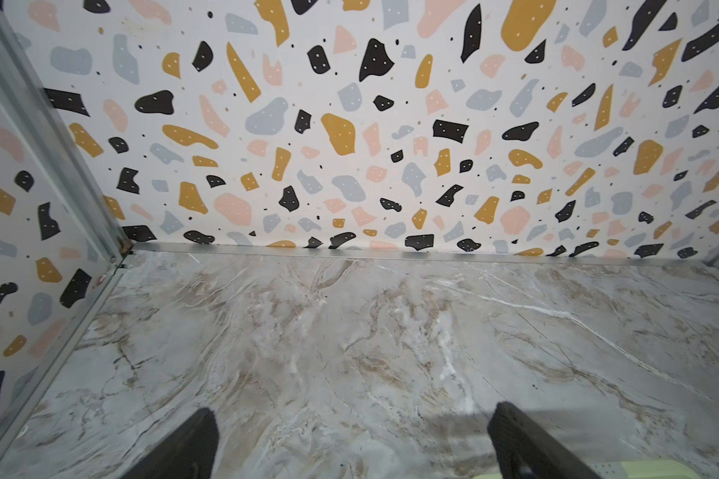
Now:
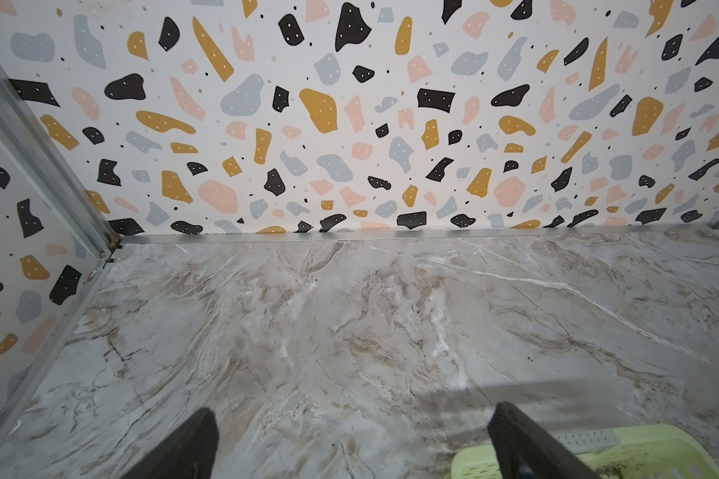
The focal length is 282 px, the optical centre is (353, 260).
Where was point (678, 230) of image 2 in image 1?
[675, 265]
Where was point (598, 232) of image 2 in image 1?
[599, 264]
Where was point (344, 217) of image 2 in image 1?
[353, 236]
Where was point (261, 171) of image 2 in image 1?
[277, 187]
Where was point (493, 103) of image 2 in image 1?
[504, 137]
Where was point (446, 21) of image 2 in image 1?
[464, 60]
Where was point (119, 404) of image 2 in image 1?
[128, 413]
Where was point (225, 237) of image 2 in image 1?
[236, 248]
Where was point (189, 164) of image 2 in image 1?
[208, 177]
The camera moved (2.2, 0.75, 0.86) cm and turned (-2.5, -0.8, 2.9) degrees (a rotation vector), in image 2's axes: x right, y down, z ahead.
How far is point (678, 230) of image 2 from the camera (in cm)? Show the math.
Same point in image 1: (675, 265)
Lens distortion: small
Corrected for the turn = (675, 265) rotated by (2.5, 0.8, -2.9) degrees = (684, 236)
Parallax in x = 684 - 678 = 6 px, too small to triangulate
Estimated depth ≈ 55.2 cm
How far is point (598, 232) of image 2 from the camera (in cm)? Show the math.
Same point in image 1: (599, 264)
Lens distortion: small
Corrected for the turn = (599, 264) rotated by (2.5, 0.8, -2.9) degrees = (606, 239)
Parallax in x = 606 - 598 = 8 px, too small to triangulate
Estimated depth ≈ 53.8 cm
